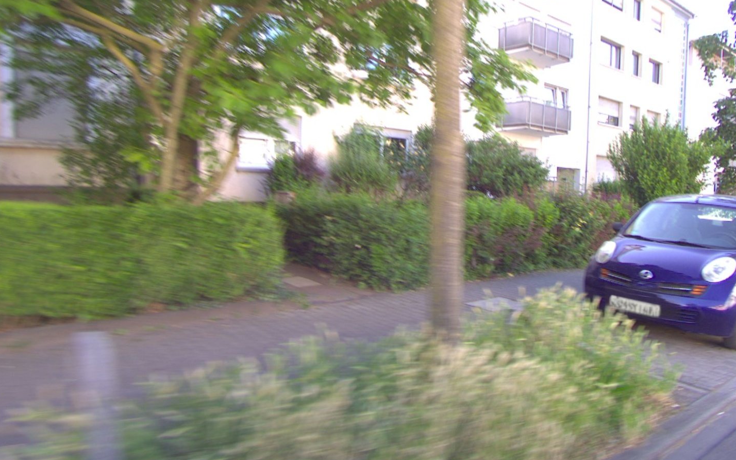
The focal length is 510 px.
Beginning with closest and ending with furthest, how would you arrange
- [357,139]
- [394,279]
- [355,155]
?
[394,279], [355,155], [357,139]

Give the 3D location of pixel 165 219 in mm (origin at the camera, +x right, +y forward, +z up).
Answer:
(-1935, 5059, 99)

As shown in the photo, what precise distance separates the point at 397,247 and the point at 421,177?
8.46 metres

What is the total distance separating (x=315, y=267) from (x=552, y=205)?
15.0ft

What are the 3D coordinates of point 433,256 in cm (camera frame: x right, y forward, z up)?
(99, 765, -38)

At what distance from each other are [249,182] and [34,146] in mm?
4435

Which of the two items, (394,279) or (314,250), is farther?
(314,250)

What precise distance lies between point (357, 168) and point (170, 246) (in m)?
8.06

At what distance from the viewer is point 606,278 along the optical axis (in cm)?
556

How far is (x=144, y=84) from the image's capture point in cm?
632

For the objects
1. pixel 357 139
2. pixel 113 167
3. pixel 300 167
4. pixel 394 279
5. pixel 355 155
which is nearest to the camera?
pixel 394 279

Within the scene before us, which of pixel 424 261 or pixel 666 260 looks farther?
pixel 424 261

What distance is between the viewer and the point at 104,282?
488cm

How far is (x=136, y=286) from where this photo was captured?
504cm

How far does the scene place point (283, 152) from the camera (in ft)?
38.7

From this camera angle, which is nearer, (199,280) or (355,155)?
(199,280)

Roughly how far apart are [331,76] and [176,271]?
2408mm

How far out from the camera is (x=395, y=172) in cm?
1498

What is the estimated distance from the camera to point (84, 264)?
4.76 m

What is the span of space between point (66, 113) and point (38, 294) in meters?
7.51

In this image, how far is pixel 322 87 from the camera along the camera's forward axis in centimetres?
534

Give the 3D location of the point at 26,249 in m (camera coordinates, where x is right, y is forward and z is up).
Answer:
(-2.80, 4.44, -0.15)

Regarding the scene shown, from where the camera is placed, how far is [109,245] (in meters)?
4.85
